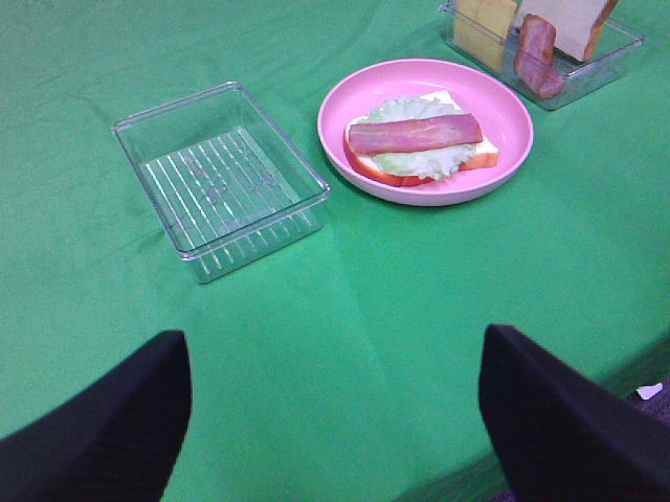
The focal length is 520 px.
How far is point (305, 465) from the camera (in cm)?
33.9
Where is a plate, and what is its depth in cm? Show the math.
Location: (500, 114)
Edge pixels: (318, 132), (533, 132)
Span in the image = 533 − 318 = 215 px
Physical span ≈ 20.9 cm
Depth = focal length × physical span / span in the image = 520 × 20.9 / 215 = 50.5 cm
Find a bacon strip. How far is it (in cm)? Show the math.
Location: (415, 135)
Edge pixels: (349, 141), (480, 128)
Span in the image = √((480 − 349)² + (141 − 128)²) = 132 px
Physical span ≈ 12.9 cm
Depth = focal length × physical span / span in the image = 520 × 12.9 / 132 = 50.8 cm
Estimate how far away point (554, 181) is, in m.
0.50
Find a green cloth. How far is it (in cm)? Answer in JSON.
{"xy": [336, 349], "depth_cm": 39.1}
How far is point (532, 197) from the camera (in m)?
0.49
